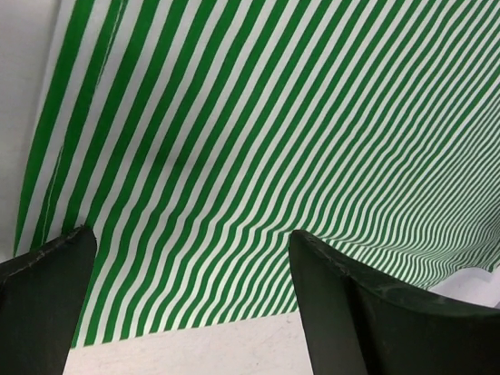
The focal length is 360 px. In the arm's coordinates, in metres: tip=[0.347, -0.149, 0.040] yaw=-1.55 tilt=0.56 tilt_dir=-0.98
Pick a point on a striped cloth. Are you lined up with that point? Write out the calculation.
Striped cloth: at (222, 113)
Going straight down, the gripper lands at: (166, 206)
Error right in the picture ~ 0.027 m
Error up in the picture ~ 0.041 m
Picture right, in the arm's axes = (cos(yaw), sin(yaw)) = (cos(-1.55), sin(-1.55)) = (0.021, -1.000)
Picture up, in the arm's axes = (-sin(yaw), cos(yaw)) = (1.000, 0.021)
Move = error right * picture right + error up * picture up = 0.027 * (0.021, -1.000) + 0.041 * (1.000, 0.021) = (0.042, -0.026) m
New position = tip + move = (0.347, -0.149) + (0.042, -0.026) = (0.389, -0.175) m
Distance to move = sqrt(0.042**2 + (-0.026)**2) = 0.049 m
Lined up (within 0.02 m)? 0.049 >= 0.02, so no
